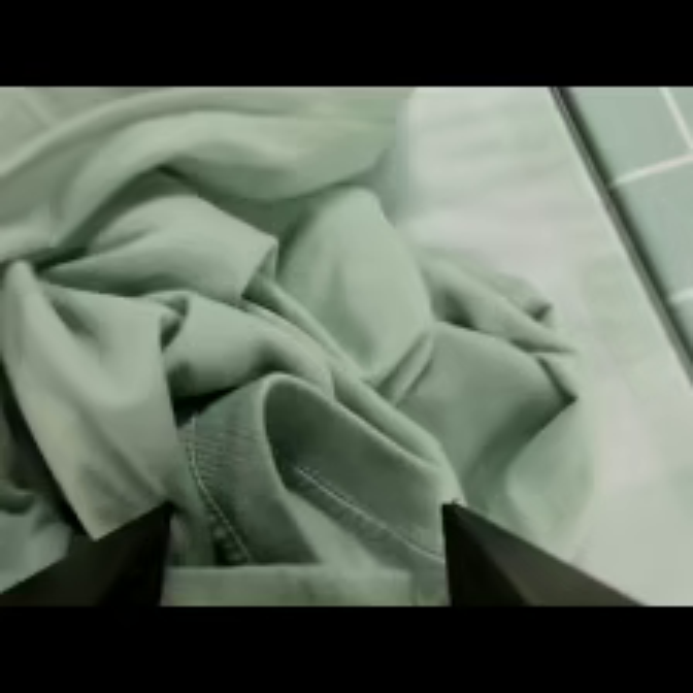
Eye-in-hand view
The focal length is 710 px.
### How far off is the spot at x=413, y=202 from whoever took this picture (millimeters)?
Its depth is about 280 mm.

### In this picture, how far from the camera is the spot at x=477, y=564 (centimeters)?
I'd say 16.4 cm.

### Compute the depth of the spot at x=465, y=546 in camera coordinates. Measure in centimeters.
Maybe 17.2 cm.

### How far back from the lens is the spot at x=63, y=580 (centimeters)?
Close to 14.1 cm.

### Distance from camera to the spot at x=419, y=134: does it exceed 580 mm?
No.

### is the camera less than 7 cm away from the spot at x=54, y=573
No.

